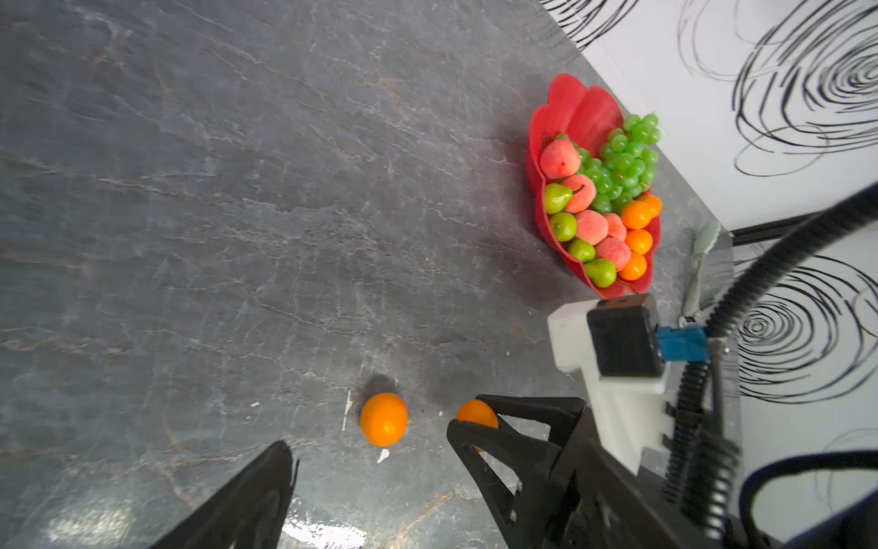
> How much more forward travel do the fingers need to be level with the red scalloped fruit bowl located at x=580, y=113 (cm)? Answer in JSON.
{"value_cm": 37.6}
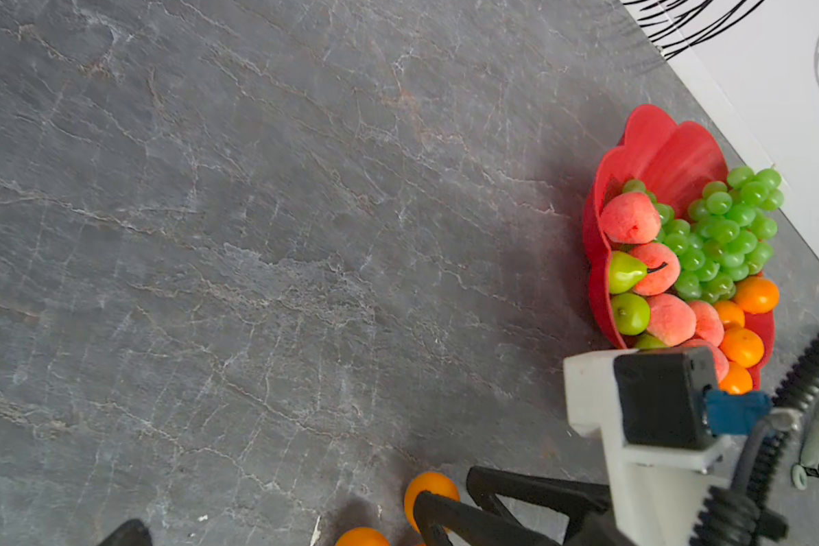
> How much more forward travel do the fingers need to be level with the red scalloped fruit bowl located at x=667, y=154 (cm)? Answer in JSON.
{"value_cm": 35.2}
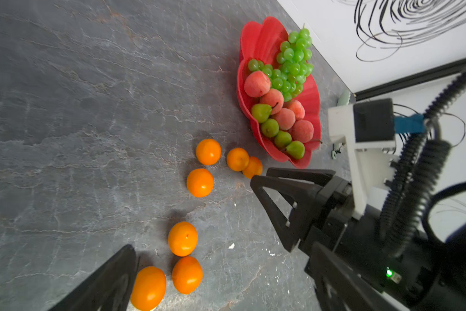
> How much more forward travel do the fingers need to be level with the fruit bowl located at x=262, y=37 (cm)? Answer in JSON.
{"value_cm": 33.7}
